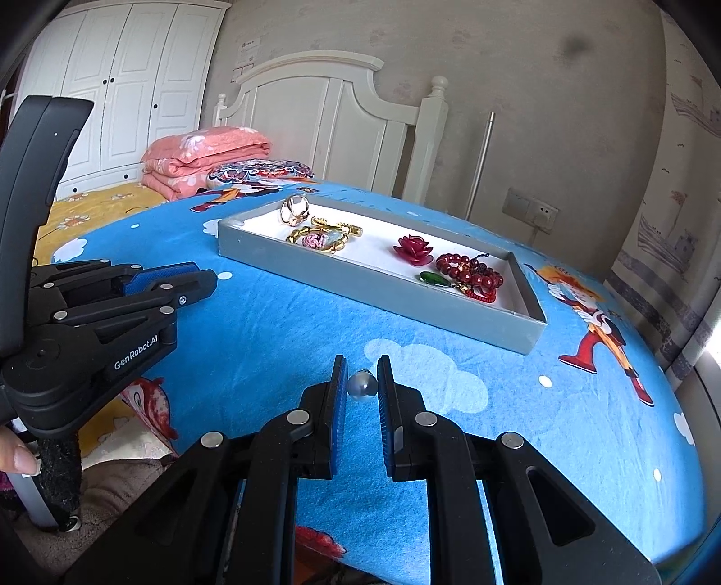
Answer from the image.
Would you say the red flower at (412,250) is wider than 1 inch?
Yes.
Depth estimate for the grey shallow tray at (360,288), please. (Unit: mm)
That's 210 millimeters.
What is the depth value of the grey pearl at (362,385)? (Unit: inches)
4.8 inches.
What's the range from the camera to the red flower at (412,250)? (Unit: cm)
28.5 centimeters.
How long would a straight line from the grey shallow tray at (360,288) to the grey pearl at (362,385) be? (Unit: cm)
It's about 9.9 centimeters.
